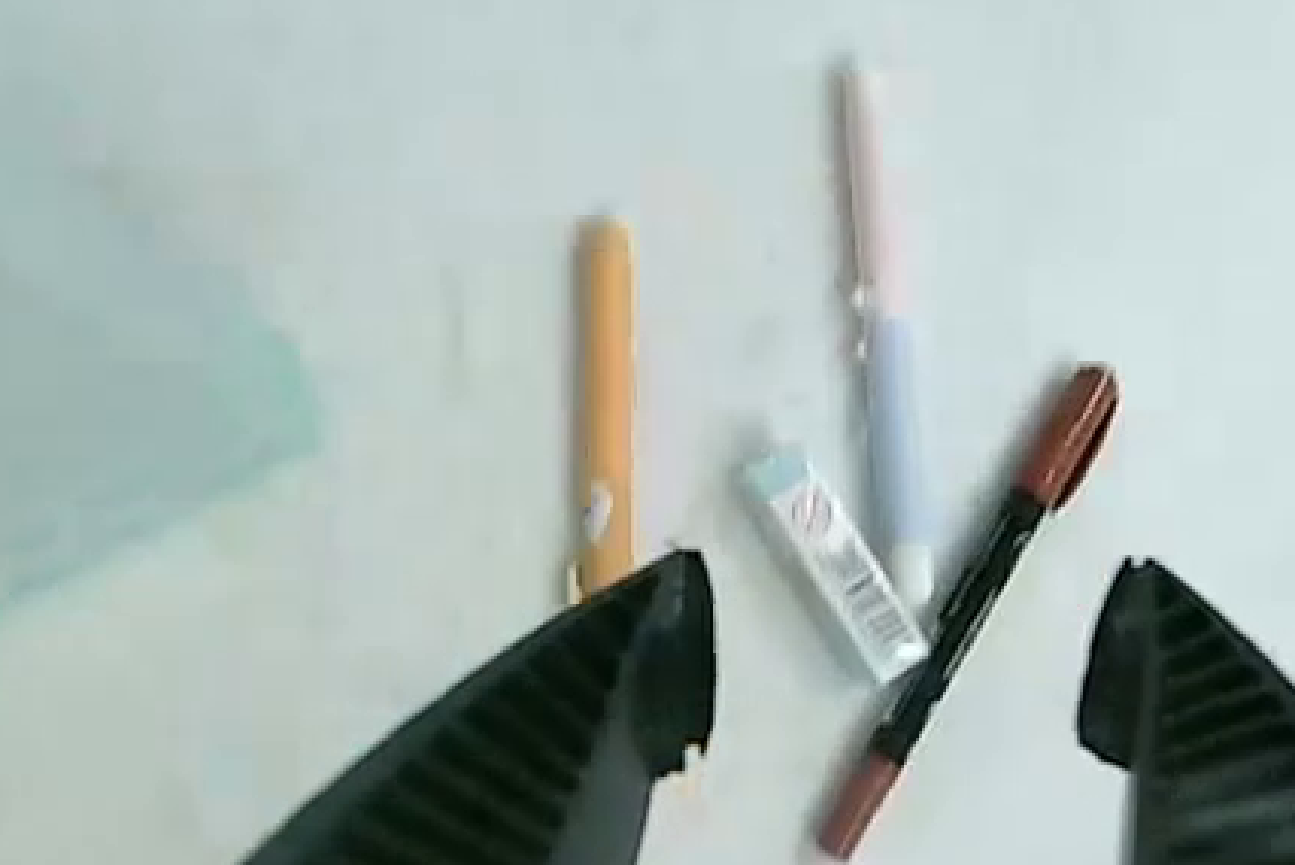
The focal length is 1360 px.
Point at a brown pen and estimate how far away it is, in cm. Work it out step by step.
Pixel: (1072, 438)
Edge pixels: (834, 857), (1108, 370)
Apparent span = sqrt((1108 - 834)^2 + (857 - 370)^2) = 559 px
True span ≈ 14.9 cm
Distance from the camera = focal length * true span / apparent span = 1360 * 14.9 / 559 = 36.3 cm
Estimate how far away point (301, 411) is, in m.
0.312
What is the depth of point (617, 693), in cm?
11.1
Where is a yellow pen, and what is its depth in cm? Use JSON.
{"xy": [614, 256], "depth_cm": 34.0}
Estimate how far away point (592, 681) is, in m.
0.112
